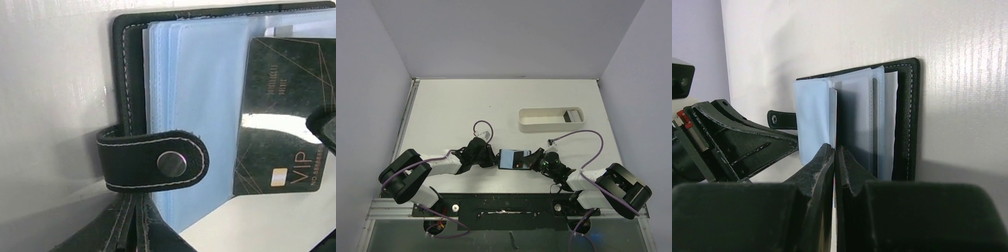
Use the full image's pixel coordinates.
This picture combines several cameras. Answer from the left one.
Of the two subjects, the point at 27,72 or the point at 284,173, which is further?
the point at 284,173

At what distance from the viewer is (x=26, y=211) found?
0.12 meters

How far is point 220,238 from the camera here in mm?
203

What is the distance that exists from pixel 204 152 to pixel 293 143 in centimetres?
8.2

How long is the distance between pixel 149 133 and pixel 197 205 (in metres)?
0.05

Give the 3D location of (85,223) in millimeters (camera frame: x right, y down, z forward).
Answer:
(-34, 40, 134)

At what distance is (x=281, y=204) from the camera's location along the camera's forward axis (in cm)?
24.3

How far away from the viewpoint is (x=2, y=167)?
0.11 meters

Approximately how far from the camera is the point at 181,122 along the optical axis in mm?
136

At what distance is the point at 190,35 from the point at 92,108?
0.04 metres

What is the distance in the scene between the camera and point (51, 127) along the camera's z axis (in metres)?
0.12

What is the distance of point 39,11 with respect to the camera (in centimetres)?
10.5

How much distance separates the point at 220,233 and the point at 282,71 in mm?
100

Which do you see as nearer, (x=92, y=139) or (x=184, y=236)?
(x=92, y=139)

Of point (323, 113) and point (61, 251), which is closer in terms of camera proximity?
point (61, 251)

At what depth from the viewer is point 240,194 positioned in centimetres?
18.3

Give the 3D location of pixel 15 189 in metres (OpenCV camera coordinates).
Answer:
(-0.053, 0.022, 0.111)
